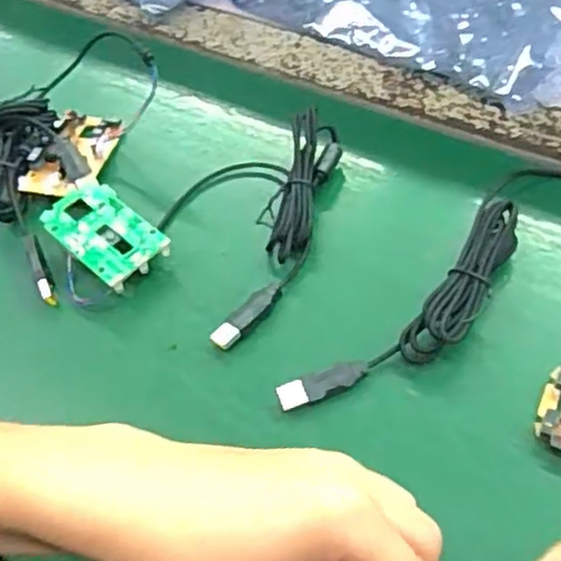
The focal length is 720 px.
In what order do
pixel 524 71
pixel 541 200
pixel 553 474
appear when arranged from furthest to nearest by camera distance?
pixel 524 71, pixel 541 200, pixel 553 474

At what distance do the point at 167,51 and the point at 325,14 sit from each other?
0.130 m

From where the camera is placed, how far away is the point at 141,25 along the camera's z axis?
590 millimetres

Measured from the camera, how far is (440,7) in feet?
1.697

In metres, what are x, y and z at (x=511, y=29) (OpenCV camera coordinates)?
(0.164, -0.178, 0.491)

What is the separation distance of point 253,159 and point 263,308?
12.4 centimetres

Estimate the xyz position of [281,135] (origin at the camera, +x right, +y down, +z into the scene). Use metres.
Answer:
(0.001, -0.101, 0.490)

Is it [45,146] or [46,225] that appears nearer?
[46,225]

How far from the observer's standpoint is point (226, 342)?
396 millimetres

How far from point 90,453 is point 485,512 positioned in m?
0.180

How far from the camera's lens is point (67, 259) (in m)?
0.434

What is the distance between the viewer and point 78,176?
1.567 ft

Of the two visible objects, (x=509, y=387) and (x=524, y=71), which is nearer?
(x=509, y=387)

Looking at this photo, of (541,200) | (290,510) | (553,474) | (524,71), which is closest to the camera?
(290,510)

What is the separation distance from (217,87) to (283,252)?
0.596 ft

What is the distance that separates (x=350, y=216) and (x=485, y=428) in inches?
6.18

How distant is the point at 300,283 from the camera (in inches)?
16.47

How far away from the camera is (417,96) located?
1.623 ft

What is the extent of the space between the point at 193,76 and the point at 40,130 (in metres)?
0.124

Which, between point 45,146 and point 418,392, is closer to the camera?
point 418,392

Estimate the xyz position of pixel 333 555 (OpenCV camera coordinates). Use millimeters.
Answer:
(20, 99, 263)

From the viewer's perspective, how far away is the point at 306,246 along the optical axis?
42.1cm

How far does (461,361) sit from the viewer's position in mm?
374
